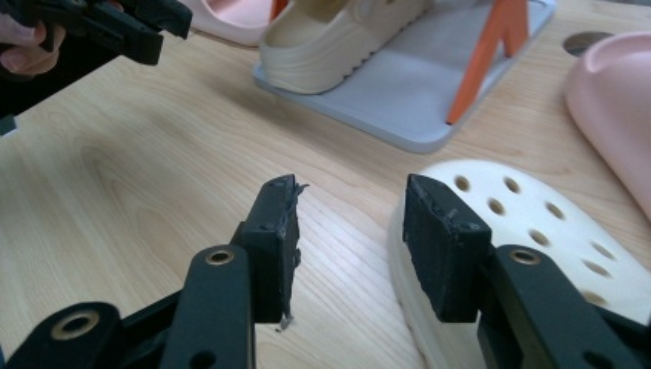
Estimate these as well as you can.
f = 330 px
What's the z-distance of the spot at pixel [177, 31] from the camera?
10.3 inches

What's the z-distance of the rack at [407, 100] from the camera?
11.9 inches

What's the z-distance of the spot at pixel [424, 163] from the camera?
10.5 inches

